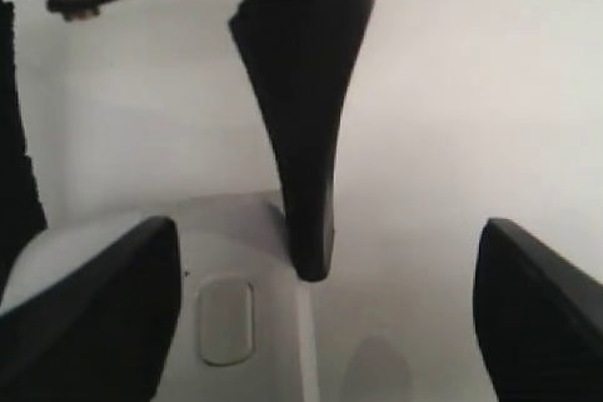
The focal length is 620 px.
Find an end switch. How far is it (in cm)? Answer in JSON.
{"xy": [227, 322], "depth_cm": 13.7}
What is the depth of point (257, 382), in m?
0.130
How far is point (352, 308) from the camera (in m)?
0.163
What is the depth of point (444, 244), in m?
0.170
